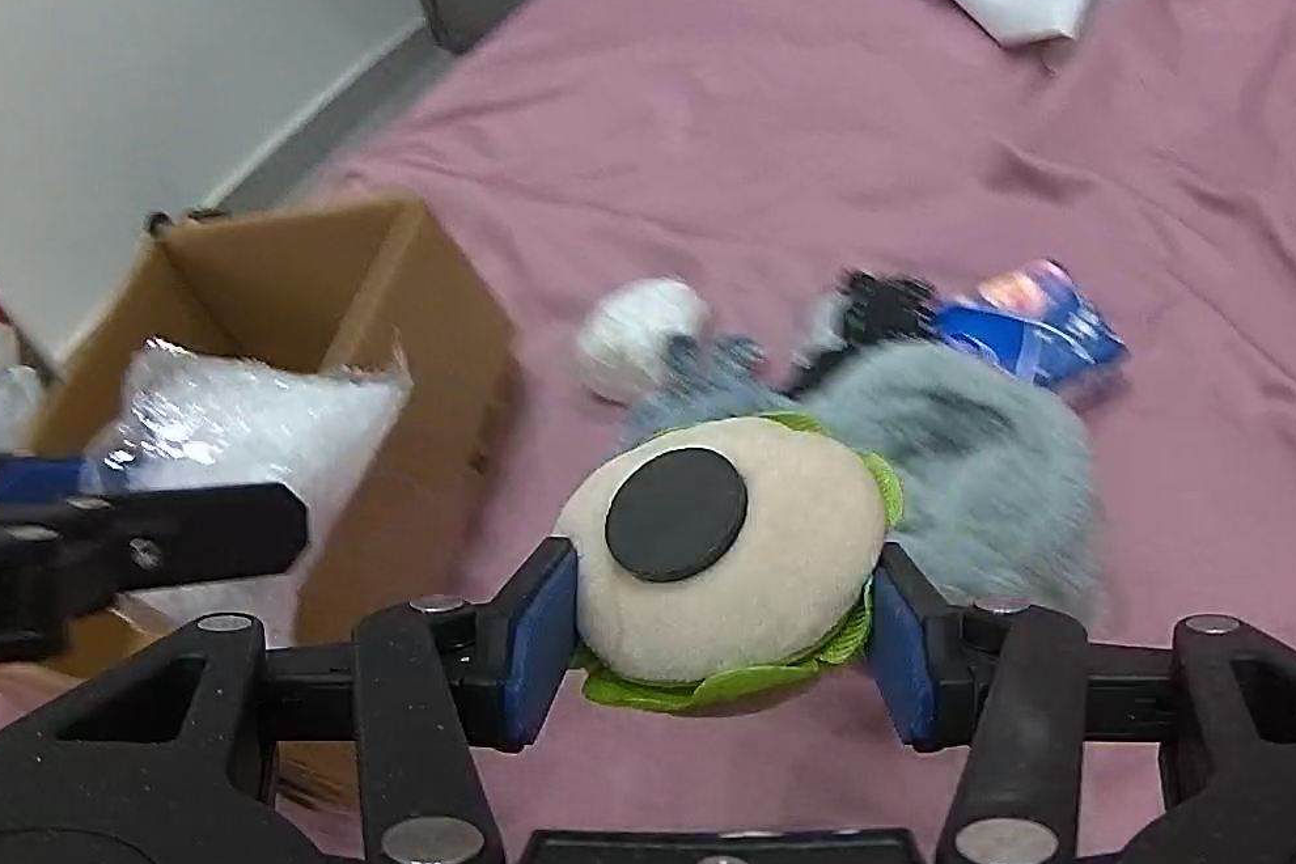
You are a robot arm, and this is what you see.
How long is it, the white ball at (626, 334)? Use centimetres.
roughly 5.2 centimeters
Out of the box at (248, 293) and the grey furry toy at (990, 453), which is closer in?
the grey furry toy
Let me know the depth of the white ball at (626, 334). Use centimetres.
roughly 35.9 centimeters
